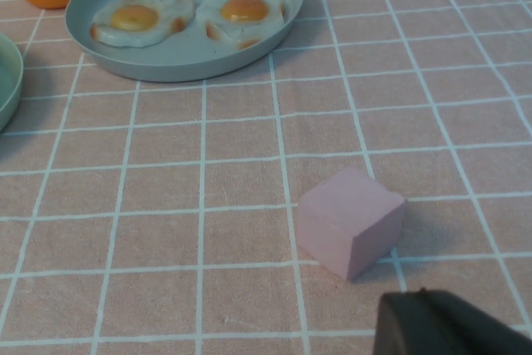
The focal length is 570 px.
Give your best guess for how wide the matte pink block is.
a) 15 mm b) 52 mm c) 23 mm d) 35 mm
b
